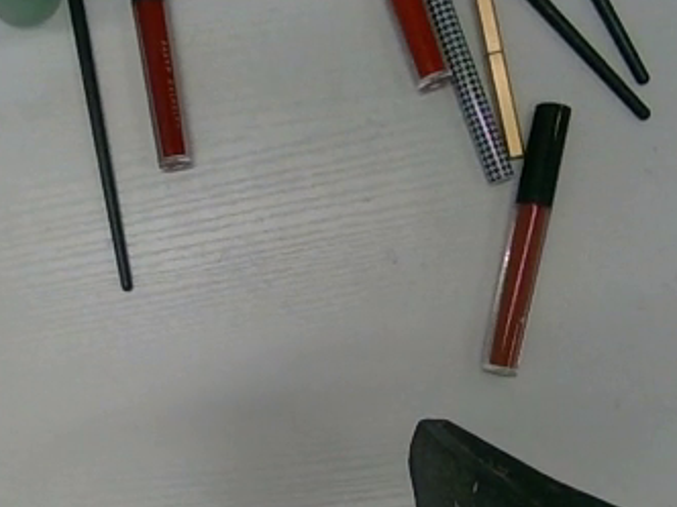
At what distance from the camera does the spot at pixel <58, 267> appear?
[1] 1.12 m [2] 0.31 m [3] 0.59 m
2
How far back from the lens is the spot at pixel <151, 110>?
[1] 0.17 m [2] 0.10 m [3] 0.31 m
3
What depth does the camera see the spot at pixel <366, 265> at?
[1] 0.03 m [2] 0.32 m [3] 0.07 m [4] 0.15 m
2
What depth would a depth sensor at the camera report for the spot at pixel <127, 155>?
[1] 0.20 m [2] 0.32 m [3] 0.51 m
2
Need depth of the spot at pixel <39, 60> from the camera.
[1] 0.60 m [2] 0.32 m
2
What depth does the camera see the spot at pixel <74, 332> at?
[1] 0.31 m [2] 0.66 m
1
depth of the spot at pixel <137, 104>
[1] 0.20 m [2] 0.32 m [3] 0.13 m
2
